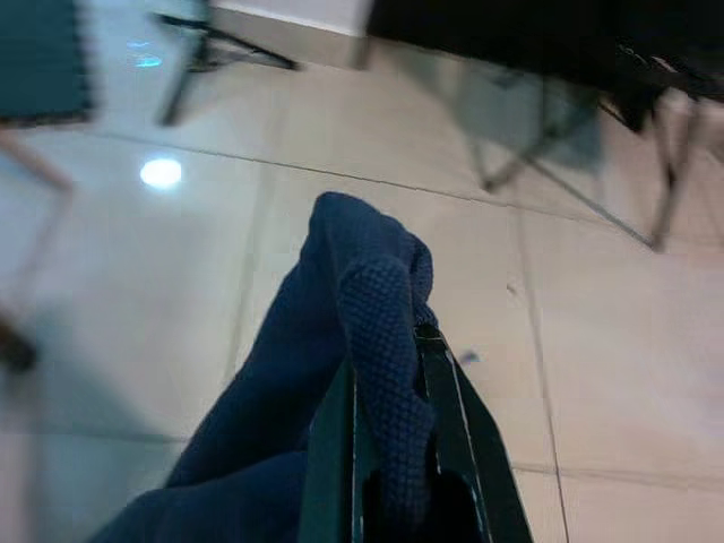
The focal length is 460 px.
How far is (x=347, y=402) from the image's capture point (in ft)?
0.23

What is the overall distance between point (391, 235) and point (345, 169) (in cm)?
89.1

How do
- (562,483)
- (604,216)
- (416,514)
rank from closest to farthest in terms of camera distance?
(416,514), (562,483), (604,216)

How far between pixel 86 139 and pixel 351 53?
606mm

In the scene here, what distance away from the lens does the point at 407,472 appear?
63 millimetres

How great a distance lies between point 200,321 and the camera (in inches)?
30.32

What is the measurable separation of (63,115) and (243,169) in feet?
1.15

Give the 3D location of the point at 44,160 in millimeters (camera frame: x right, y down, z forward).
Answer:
(-587, -201, 835)

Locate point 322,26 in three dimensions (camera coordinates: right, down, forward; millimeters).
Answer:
(-97, -554, 1042)

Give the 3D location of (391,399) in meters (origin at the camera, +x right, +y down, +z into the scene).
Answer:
(0.004, 0.019, 0.067)

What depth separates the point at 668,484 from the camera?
2.646 feet

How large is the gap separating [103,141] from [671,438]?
1207mm

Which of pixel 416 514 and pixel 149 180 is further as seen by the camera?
pixel 149 180

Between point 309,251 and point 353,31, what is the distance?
107.5 cm

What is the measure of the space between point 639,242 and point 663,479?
50.7 cm

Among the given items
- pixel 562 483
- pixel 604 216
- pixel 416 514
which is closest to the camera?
pixel 416 514

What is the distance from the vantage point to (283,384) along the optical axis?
123mm

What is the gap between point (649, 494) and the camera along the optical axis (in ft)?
2.60

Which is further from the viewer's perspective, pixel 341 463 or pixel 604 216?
pixel 604 216

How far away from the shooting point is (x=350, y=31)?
1.05 metres

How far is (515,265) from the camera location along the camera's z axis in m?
0.95

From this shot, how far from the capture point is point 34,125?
2.811 feet

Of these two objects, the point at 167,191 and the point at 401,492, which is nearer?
the point at 401,492
